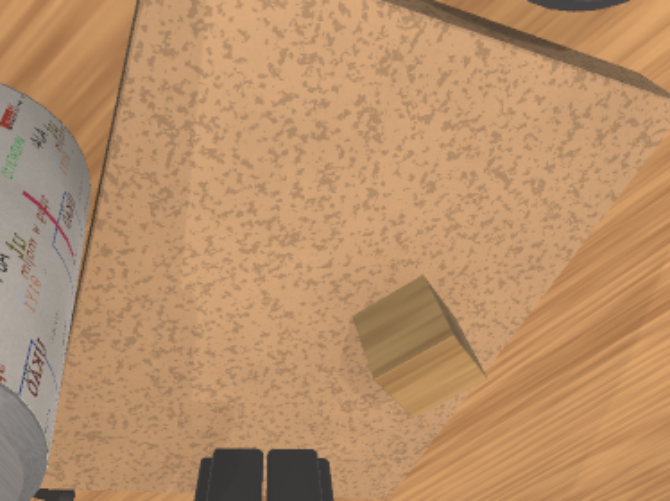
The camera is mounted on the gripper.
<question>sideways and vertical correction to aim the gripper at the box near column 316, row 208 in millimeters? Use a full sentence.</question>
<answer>The planar move that aligns the end effector with the box near column 316, row 208 is 15 millimeters to the right and 25 millimeters up.</answer>
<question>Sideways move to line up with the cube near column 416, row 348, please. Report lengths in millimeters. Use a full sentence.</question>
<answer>The lateral offset of the cube near column 416, row 348 from the gripper fingertips is 49 millimeters to the right.</answer>
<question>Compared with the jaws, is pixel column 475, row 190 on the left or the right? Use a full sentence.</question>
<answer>With the gripper as reference, pixel column 475, row 190 sits to the right.</answer>
